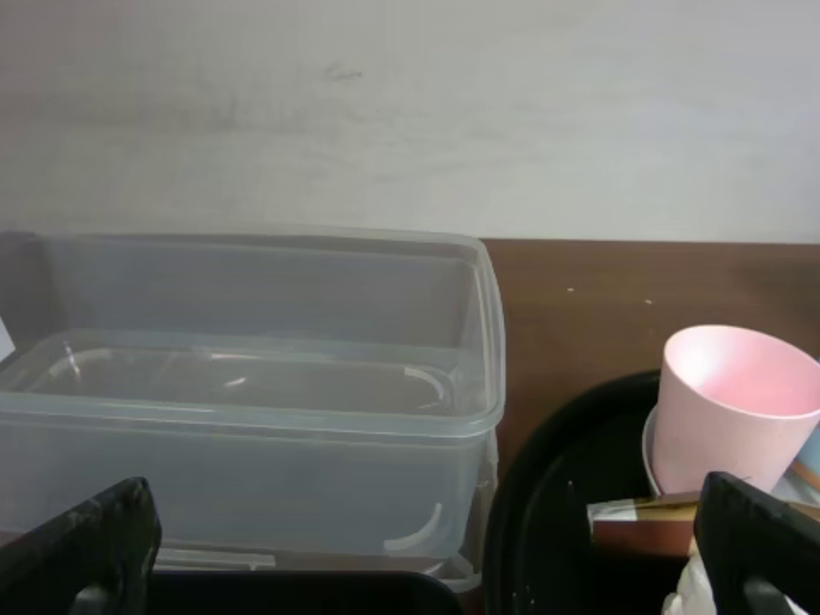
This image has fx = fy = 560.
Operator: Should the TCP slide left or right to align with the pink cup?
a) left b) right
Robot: b
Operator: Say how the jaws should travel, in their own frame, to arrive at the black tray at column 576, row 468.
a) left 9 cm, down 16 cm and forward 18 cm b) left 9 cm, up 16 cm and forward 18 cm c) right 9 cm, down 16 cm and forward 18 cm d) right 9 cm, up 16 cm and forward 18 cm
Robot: c
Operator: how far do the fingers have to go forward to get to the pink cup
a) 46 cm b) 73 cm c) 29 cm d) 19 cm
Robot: d
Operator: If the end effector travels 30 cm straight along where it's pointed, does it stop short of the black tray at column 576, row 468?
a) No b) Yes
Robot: a
